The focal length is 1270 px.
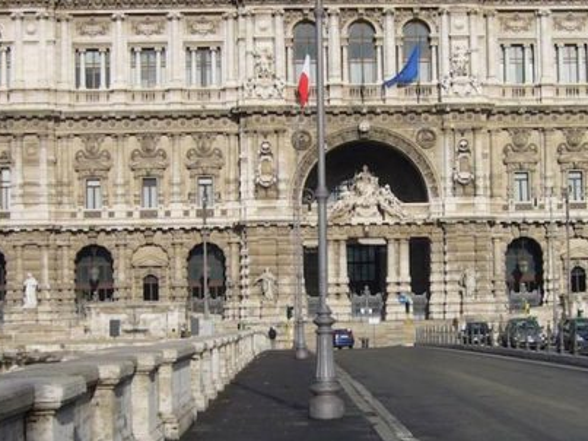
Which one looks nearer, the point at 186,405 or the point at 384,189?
the point at 186,405

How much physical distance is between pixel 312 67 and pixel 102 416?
6064cm

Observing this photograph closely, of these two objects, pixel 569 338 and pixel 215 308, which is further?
pixel 215 308

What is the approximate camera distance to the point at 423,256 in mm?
74809

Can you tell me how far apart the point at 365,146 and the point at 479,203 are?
8.41 metres

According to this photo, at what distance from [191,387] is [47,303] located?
52.1 meters

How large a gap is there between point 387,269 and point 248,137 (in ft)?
35.5

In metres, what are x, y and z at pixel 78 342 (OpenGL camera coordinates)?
(-9.83, -5.56, -58.45)

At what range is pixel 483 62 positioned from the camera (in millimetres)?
72554

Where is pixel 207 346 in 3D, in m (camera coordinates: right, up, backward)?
(-1.64, -2.42, -24.40)

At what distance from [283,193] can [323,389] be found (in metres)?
51.1

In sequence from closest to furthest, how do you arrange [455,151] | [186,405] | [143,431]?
[143,431]
[186,405]
[455,151]

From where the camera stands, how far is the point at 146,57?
73884 mm

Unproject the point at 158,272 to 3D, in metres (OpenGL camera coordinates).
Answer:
(-7.68, -2.94, -72.48)

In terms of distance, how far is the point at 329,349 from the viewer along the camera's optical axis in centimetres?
2157

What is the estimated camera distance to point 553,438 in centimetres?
1725

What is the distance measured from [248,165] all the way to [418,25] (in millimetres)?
12712

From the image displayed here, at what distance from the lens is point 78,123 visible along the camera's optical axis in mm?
73046

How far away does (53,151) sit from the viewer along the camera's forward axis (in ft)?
238

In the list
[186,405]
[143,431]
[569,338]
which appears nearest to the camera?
[143,431]

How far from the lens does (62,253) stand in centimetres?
7208

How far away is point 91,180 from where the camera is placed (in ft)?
240

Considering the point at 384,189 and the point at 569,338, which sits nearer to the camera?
the point at 569,338
